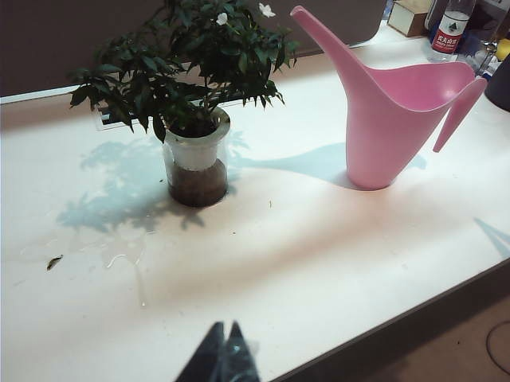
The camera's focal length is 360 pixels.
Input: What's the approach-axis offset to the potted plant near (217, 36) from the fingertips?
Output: Close to 0.394 metres.
